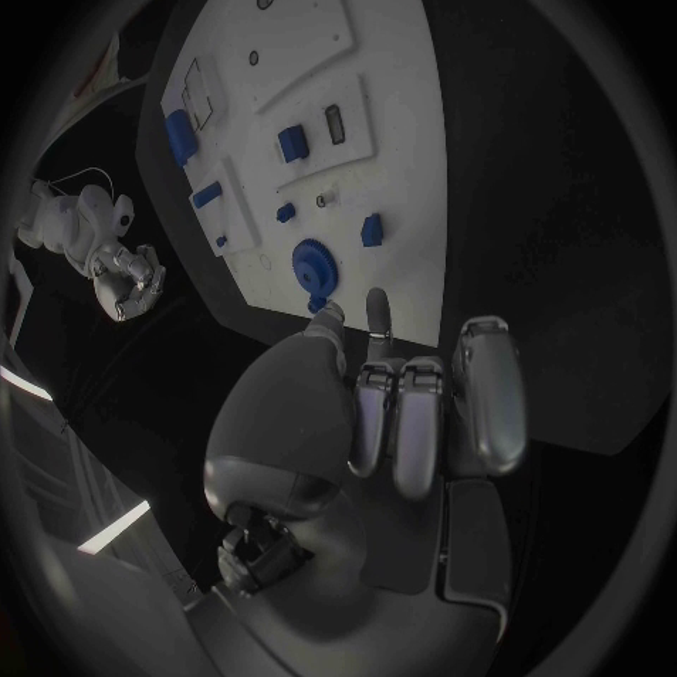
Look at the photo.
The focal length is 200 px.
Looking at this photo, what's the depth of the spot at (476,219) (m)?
about 0.12m
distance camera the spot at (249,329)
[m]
about 0.50m
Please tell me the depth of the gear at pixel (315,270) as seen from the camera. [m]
about 0.20m
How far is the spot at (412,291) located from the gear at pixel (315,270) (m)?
about 0.10m
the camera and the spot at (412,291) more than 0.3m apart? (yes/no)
no
